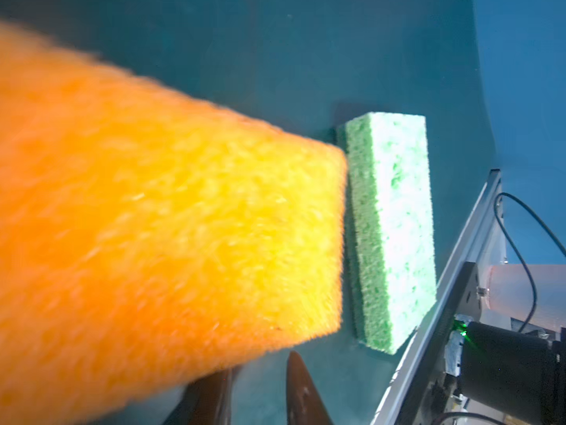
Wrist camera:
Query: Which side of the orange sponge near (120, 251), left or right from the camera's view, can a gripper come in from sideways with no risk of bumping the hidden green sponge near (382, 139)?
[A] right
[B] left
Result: B
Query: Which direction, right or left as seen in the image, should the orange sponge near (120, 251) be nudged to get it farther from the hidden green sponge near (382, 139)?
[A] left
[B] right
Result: A
